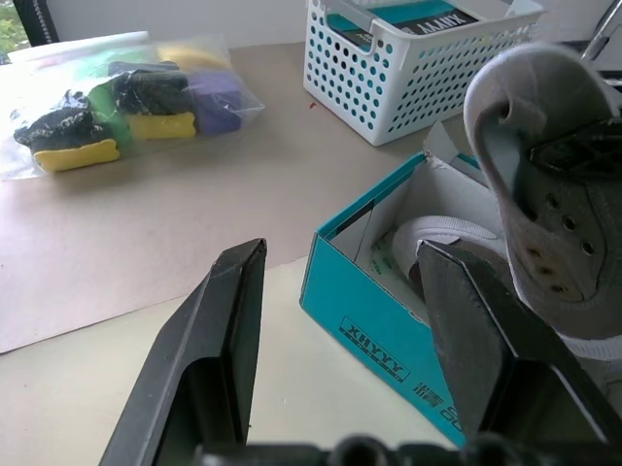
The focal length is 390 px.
The camera sees pixel (30, 268) at a depth of 29.5 centimetres.
Pixel (69, 352) sits 26.0 centimetres from the camera.
In camera coordinates, pixel (190, 336) has a depth of 6.4 centimetres.
